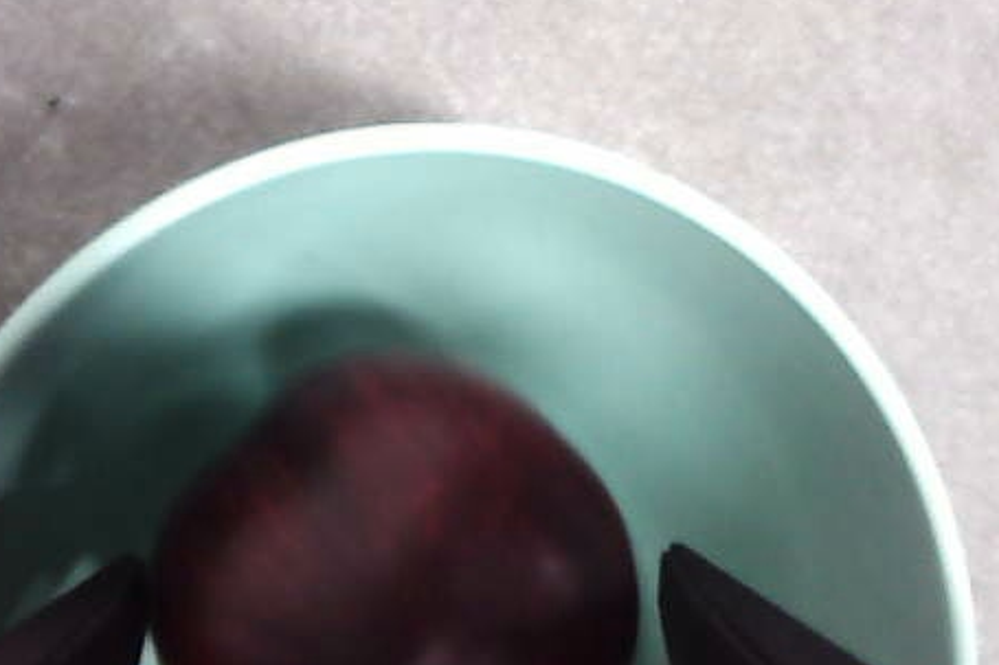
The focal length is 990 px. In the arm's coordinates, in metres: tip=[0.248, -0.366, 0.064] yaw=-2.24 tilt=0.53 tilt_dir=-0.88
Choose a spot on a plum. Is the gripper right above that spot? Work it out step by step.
Plum: at (405, 613)
Going straight down, the gripper lands at: (415, 578)
Offset right in the picture: about -0.004 m
Offset up in the picture: about -0.002 m
Picture right, in the arm's axes = (cos(yaw), sin(yaw)) = (cos(-2.24), sin(-2.24)) = (-0.620, -0.784)
Picture up, in the arm's axes = (-sin(yaw), cos(yaw)) = (0.784, -0.620)
Move = offset right * picture right + offset up * picture up = -0.004 * (-0.620, -0.784) + (-0.002) * (0.784, -0.620) = (0.001, 0.004) m
Target = tip + move = (0.248, -0.366) + (0.001, 0.004) = (0.249, -0.362) m
Distance to move = sqrt(0.001^2 + 0.004^2) = 0.004 m
Lined up (within 0.02 m)? 0.004 < 0.02, so yes
